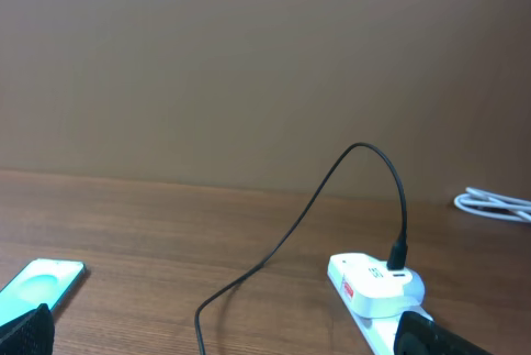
- the phone at (42, 285) axial distance ahead of gripper: 23 cm
- side offset from the gripper to the phone at (42, 285): left by 20 cm
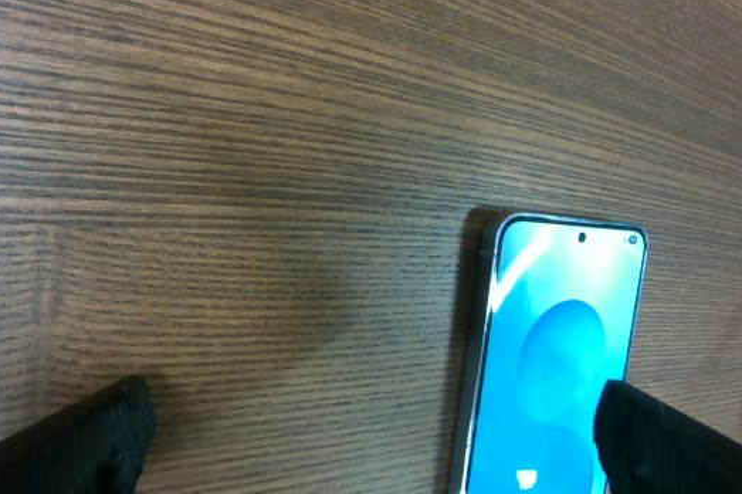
- the phone at (561, 266) axial distance ahead of gripper: 6 cm
- side offset from the gripper to the phone at (561, 266): right by 6 cm
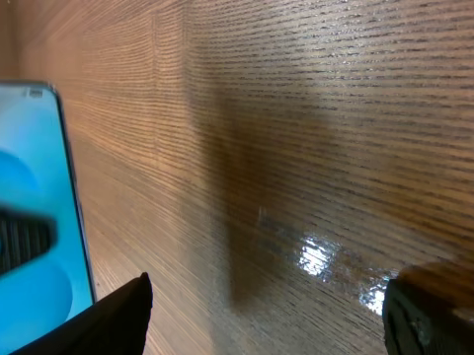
- the phone at (25, 286) axial distance ahead of gripper: 3 cm
- side offset from the gripper to the phone at (25, 286): left by 10 cm
